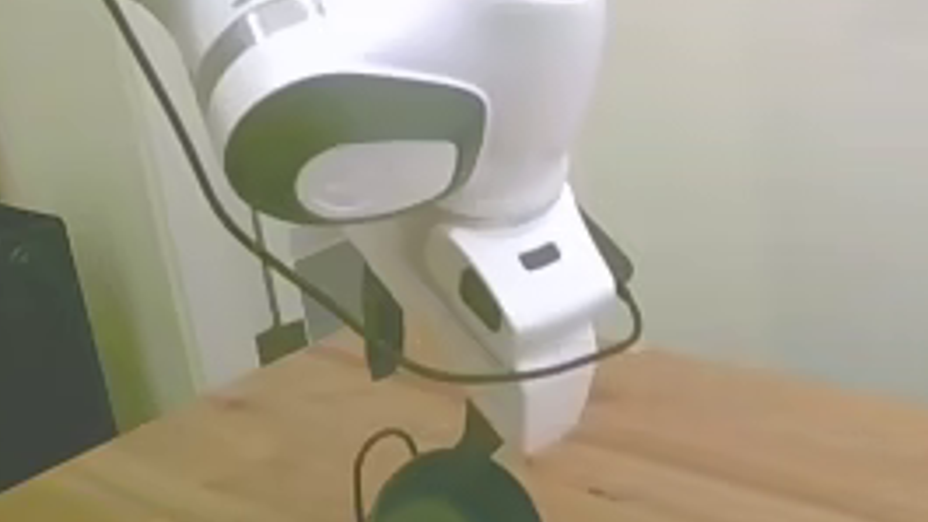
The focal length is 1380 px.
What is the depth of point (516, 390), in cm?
66.8
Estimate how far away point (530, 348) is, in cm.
66.1
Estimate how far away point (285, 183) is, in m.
0.563
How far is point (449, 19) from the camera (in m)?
0.572
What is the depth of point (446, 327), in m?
0.720
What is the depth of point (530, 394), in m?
0.664
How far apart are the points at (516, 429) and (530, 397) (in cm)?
2.8
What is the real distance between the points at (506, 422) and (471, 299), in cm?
7.7
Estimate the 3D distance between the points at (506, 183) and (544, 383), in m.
0.102
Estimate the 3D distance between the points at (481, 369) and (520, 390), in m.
0.043
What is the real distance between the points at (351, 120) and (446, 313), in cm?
18.9
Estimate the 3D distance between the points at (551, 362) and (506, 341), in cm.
3.1
